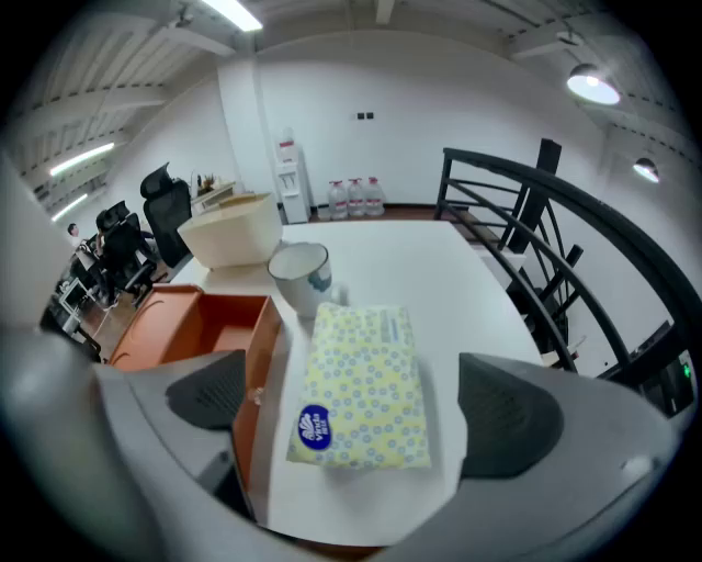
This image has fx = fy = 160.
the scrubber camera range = not visible
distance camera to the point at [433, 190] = 217 cm
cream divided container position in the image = [233, 228]
